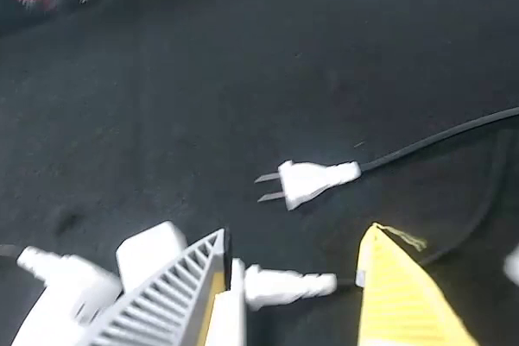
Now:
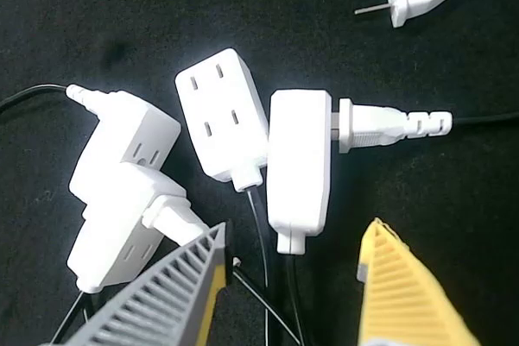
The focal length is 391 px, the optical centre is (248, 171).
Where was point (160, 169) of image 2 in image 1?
hidden
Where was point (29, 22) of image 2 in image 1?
out of view
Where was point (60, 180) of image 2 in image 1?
out of view
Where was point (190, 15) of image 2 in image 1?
[136, 193]
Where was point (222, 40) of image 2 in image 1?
[161, 215]
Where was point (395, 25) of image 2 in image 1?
[289, 208]
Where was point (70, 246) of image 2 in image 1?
out of view
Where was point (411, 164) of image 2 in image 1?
[307, 318]
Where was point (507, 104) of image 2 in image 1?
hidden
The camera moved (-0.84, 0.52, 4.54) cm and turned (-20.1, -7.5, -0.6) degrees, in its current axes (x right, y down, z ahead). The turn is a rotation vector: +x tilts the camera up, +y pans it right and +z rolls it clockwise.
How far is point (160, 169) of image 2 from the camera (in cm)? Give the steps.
In image 1: hidden, so can't triangulate
Estimated depth ≈ 18.4 cm
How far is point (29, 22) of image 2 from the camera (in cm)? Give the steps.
In image 1: out of view, so can't triangulate
Estimated depth ≈ 24.5 cm
